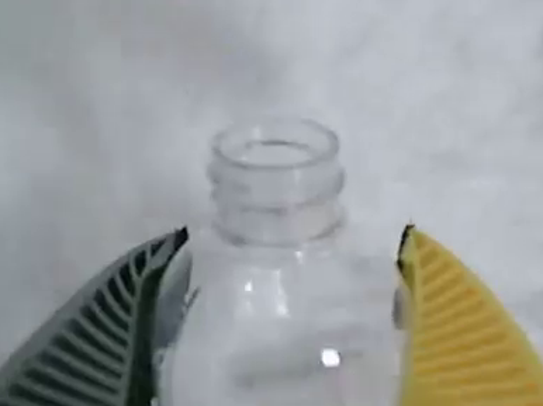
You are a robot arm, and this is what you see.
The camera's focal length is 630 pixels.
Query: Is the surface at (467, 250) located more distant from the camera compared to the surface at (107, 66)?
Result: Yes
Query: how far away is the surface at (148, 270) from the camera in this shot
Result: 116 millimetres
Query: How much depth separates the surface at (86, 104) from the surface at (473, 262)?
Result: 28 millimetres
Query: Need depth of the surface at (34, 210) from the camera.
Result: 157 millimetres
Query: Compute the depth of the surface at (308, 62) in camera coordinates.
Result: 140 millimetres
Query: Find the real distance, not the image one, between the surface at (473, 262) and the surface at (148, 270).
Result: 94 millimetres
